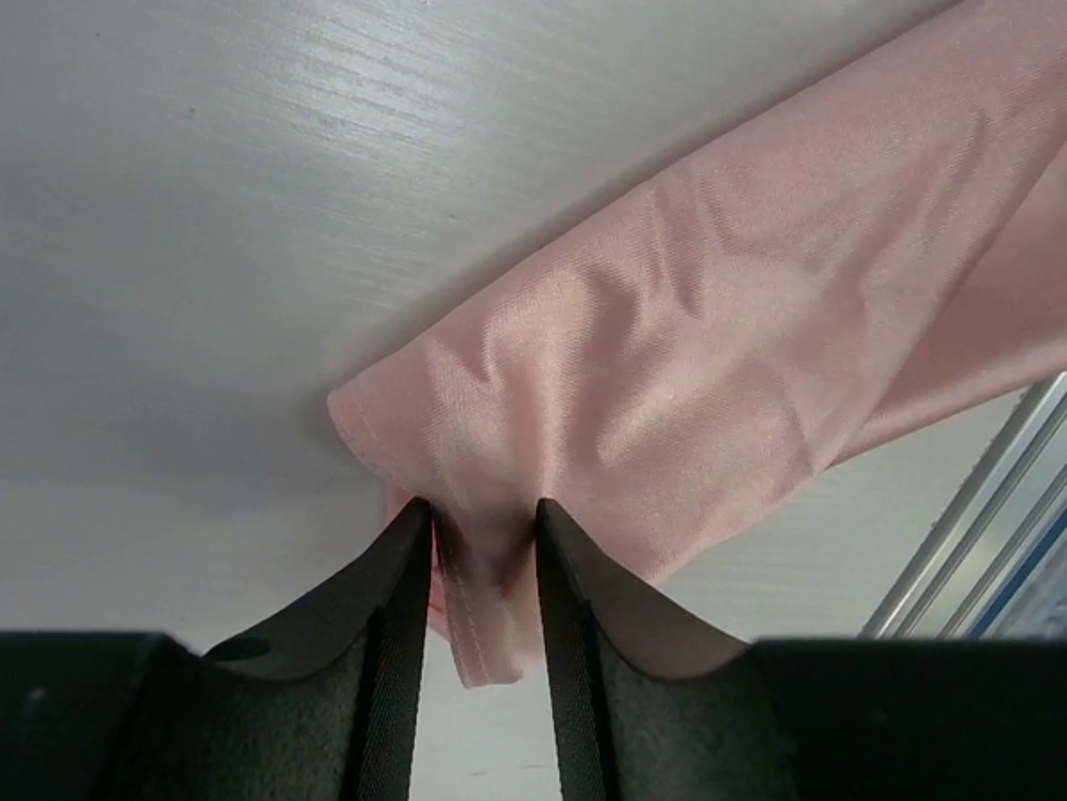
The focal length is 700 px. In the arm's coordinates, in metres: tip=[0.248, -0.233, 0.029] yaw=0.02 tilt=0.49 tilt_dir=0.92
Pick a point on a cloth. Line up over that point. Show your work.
Cloth: at (842, 274)
Spot straight below the gripper: (481, 517)
Error right in the picture: about 0.089 m
Error up in the picture: about 0.042 m
Picture right, in the arm's axes = (cos(yaw), sin(yaw)) = (cos(0.02), sin(0.02)) = (1.000, 0.020)
Picture up, in the arm's axes = (-sin(yaw), cos(yaw)) = (-0.020, 1.000)
Move = error right * picture right + error up * picture up = 0.089 * (1.000, 0.020) + 0.042 * (-0.020, 1.000) = (0.088, 0.044) m
Goal = tip + move = (0.248, -0.233) + (0.088, 0.044) = (0.336, -0.189) m
Length of the move = sqrt(0.088^2 + 0.044^2) = 0.098 m
Lined up to begin with (within 0.02 m)? 0.098 >= 0.02, so no
